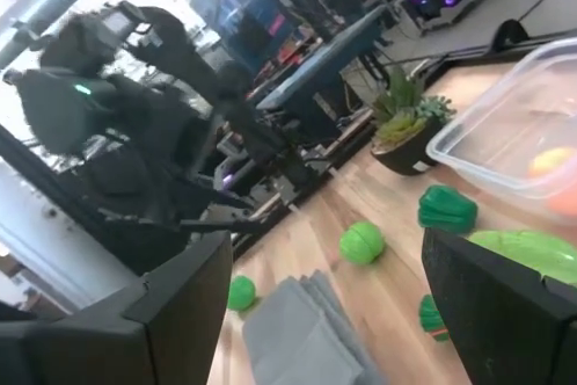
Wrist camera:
Operator: Align with the dark green pepper at (448,211): left or right?
Robot: right
Operator: From the fingertips, how far forward (along the gripper axis) is the dark green pepper at (448,211)?
Robot: 22.4 centimetres
